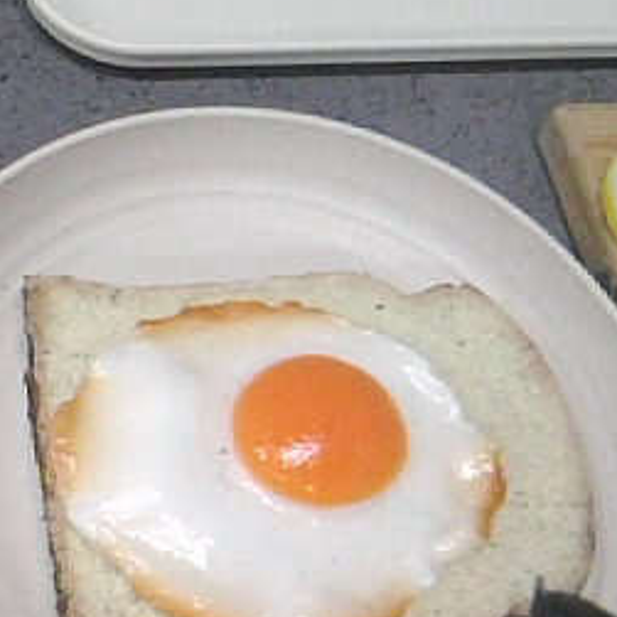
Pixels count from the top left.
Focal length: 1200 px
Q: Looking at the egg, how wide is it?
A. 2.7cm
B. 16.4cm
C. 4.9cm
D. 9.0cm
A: D
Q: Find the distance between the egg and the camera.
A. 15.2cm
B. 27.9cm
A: B
